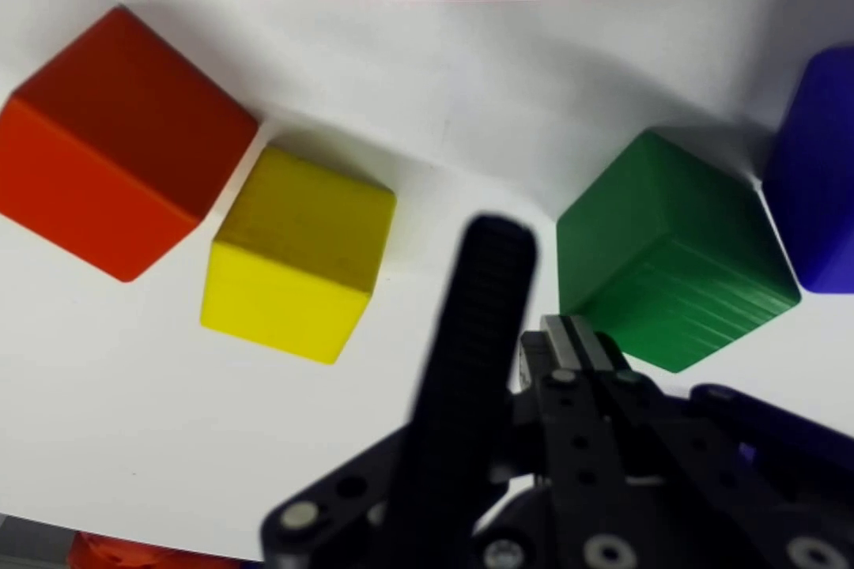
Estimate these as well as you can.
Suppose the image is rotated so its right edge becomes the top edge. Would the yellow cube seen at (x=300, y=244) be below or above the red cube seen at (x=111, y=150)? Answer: above
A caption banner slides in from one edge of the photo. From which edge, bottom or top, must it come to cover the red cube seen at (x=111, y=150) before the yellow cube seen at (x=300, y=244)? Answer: top
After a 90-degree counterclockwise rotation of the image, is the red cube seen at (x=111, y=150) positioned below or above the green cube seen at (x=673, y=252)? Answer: below
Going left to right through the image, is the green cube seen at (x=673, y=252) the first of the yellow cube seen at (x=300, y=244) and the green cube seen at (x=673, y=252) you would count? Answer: no
